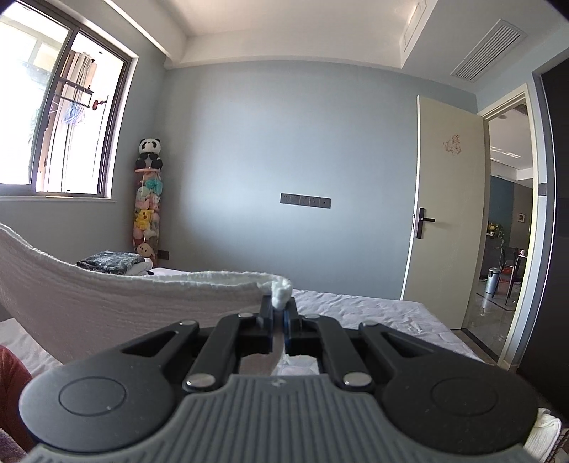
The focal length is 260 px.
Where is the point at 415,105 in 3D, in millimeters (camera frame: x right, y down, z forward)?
(1240, -1237, 2000)

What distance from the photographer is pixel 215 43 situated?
2152 millimetres

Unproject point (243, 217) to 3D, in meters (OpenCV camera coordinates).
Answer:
(-0.325, -0.204, 2.346)

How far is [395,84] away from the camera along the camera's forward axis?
2008mm

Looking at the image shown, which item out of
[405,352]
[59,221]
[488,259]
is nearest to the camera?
[405,352]

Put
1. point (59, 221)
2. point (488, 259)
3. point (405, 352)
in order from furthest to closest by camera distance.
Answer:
point (488, 259) → point (59, 221) → point (405, 352)

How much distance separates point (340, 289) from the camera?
7.343 feet

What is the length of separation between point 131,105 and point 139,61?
0.484 meters

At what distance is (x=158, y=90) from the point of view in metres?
2.304

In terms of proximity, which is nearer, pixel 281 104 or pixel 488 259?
pixel 281 104

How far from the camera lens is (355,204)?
218.7 centimetres

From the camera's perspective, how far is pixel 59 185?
2185mm

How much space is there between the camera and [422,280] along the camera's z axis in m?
2.038

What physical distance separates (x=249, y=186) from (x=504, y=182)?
5.454 metres

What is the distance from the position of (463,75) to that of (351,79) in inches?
44.24

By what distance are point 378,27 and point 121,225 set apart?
3.039 meters

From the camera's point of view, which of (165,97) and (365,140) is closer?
(365,140)

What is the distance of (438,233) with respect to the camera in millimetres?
1982

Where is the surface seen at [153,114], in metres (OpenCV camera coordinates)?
(-1.325, -1.309, 2.323)

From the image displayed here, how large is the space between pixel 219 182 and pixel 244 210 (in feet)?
1.171

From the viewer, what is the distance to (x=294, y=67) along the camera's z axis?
2.146 metres

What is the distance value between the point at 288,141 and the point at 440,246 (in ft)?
5.256
